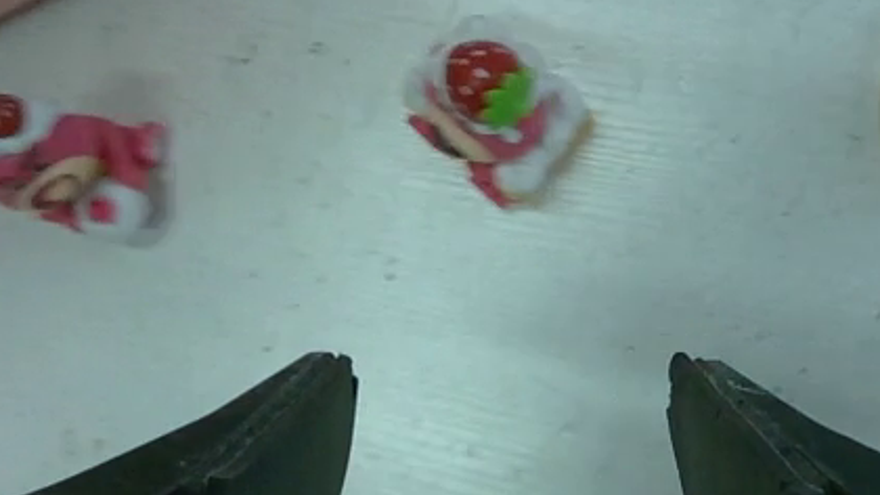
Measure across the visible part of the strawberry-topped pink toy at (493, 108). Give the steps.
Physical span ≈ 5.1 cm
Endpoints: (431, 50), (557, 167)
Span in the image = √((557 − 431)² + (167 − 50)²) = 172 px
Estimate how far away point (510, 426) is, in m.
0.274
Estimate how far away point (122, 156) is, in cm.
26.9
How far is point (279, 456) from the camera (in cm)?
10.9
